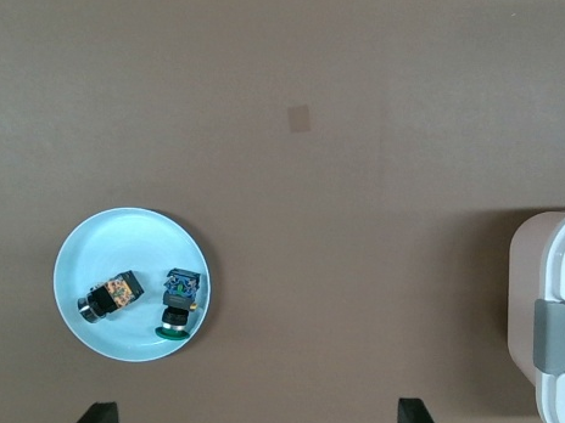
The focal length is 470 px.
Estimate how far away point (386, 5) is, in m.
0.524
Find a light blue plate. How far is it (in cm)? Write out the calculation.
Position in the image: (139, 241)
Opposite edges: (54, 285), (210, 285)
Span in pixels = 210 - 54 = 156 px
Physical span ≈ 18.7 cm
Distance = focal length · physical span / span in pixels = 470 · 18.7 / 156 = 56.3 cm
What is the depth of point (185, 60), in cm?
53.7
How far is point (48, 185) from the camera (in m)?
0.559
